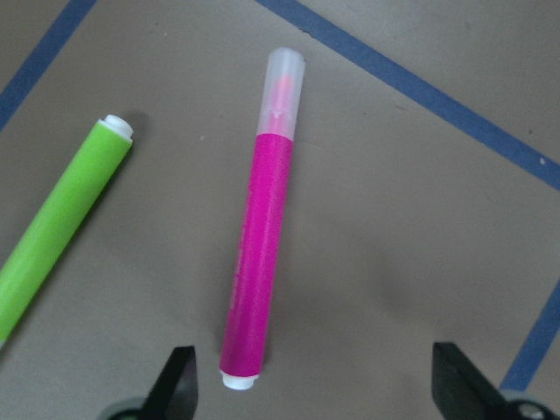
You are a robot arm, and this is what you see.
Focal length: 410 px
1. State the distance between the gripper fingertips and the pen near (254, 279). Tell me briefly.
About 0.039 m straight-line.
